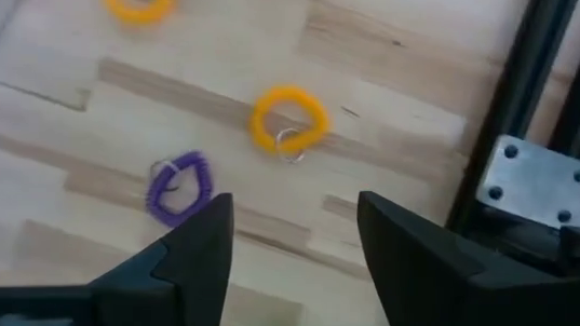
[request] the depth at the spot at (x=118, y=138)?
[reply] About 246 mm
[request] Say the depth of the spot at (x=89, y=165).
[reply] About 246 mm
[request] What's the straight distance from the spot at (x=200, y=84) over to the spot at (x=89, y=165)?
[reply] About 100 mm
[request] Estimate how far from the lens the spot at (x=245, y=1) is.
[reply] About 243 mm
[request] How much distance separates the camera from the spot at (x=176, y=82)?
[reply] About 245 mm
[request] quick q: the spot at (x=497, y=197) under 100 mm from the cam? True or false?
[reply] False
